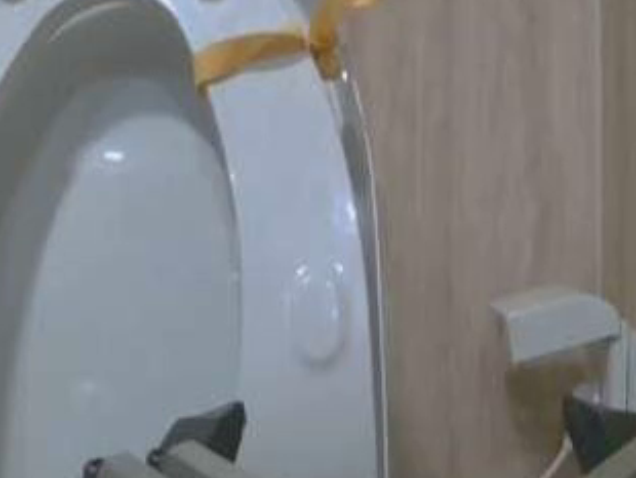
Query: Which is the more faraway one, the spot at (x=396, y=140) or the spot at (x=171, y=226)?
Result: The more distant is the spot at (x=396, y=140).
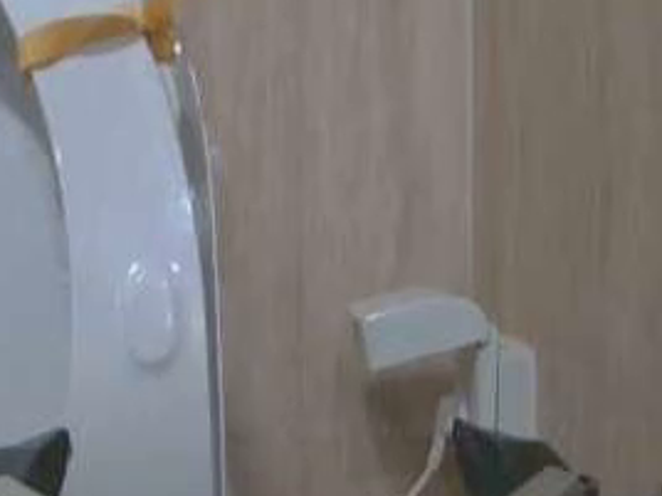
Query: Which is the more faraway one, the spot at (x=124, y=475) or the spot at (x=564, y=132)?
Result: The more distant is the spot at (x=564, y=132).
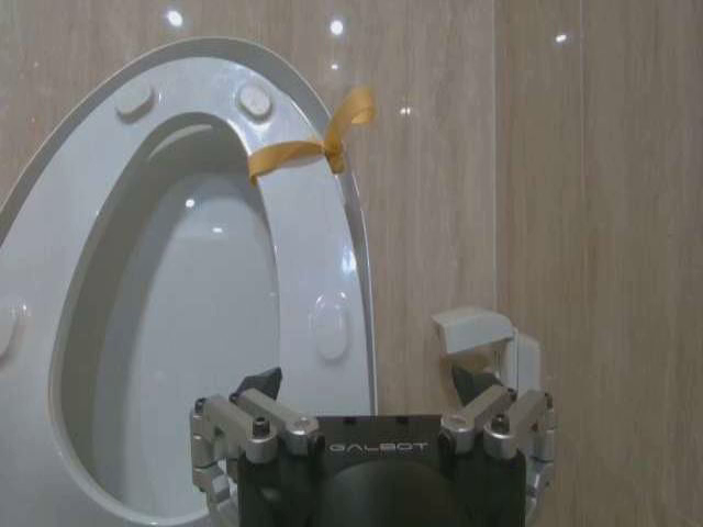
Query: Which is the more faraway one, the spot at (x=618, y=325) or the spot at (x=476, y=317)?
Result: The more distant is the spot at (x=476, y=317).
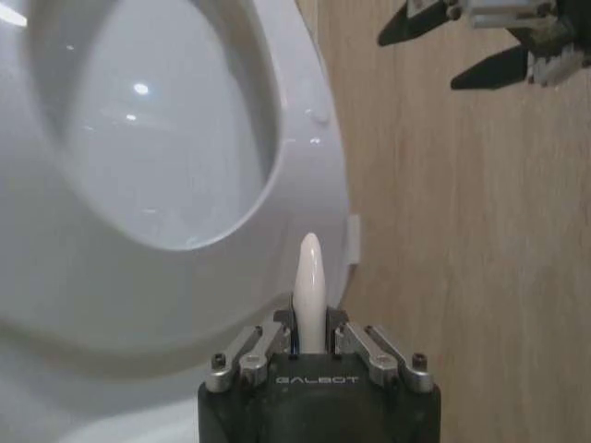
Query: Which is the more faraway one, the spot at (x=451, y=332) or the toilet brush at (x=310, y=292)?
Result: The more distant is the spot at (x=451, y=332).
